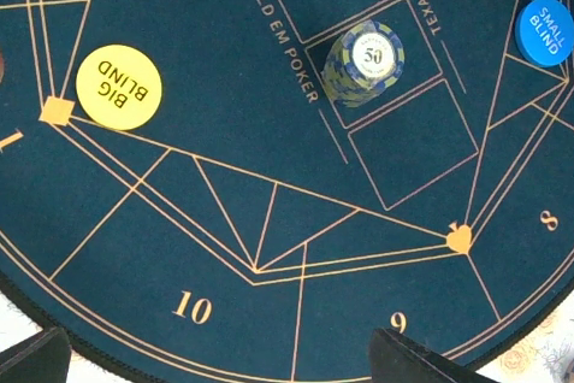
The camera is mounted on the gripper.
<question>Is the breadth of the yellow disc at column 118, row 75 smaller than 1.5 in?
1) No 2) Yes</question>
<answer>1) No</answer>
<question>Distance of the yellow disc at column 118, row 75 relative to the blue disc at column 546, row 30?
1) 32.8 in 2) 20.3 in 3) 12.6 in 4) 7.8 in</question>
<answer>3) 12.6 in</answer>
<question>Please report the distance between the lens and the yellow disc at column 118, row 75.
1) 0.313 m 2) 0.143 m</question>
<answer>1) 0.313 m</answer>
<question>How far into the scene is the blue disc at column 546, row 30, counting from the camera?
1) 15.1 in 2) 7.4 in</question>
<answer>1) 15.1 in</answer>
